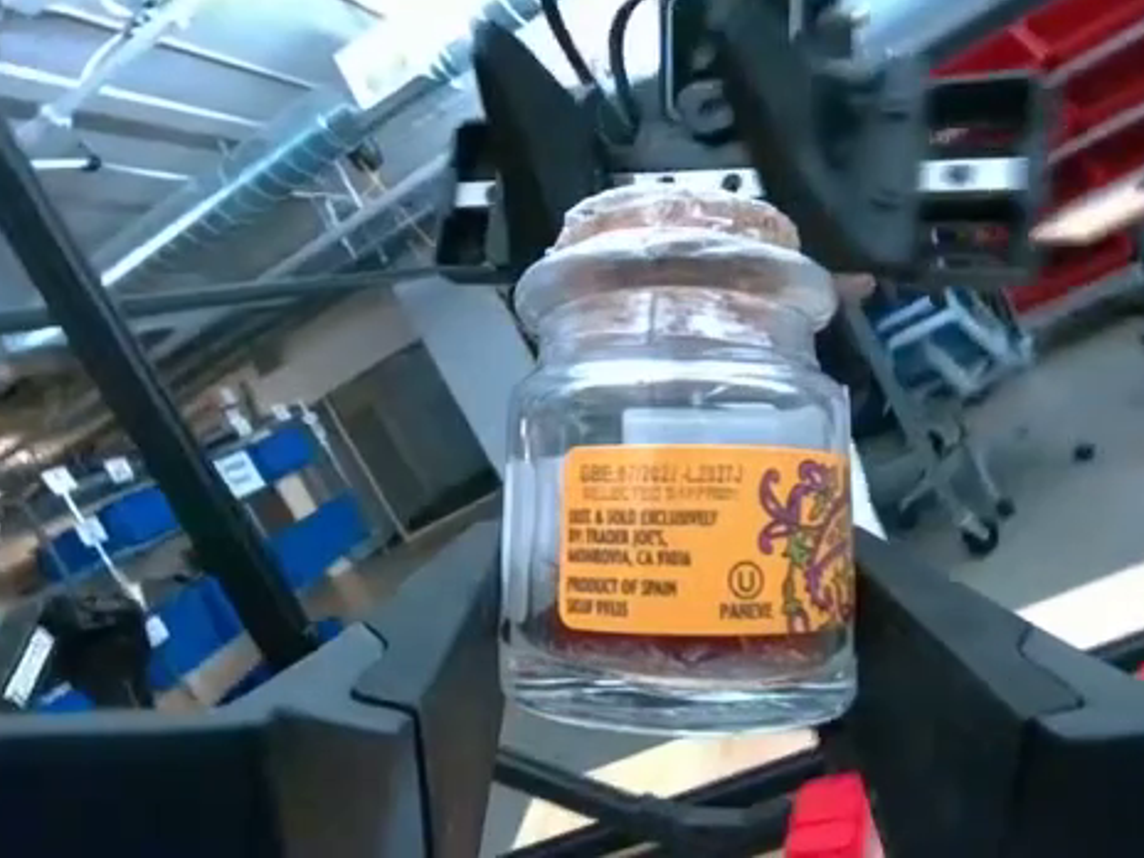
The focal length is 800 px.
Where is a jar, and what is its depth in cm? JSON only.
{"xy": [679, 583], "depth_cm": 7.9}
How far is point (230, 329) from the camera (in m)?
4.692
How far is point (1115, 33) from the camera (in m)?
3.464
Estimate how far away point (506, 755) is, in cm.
7.9
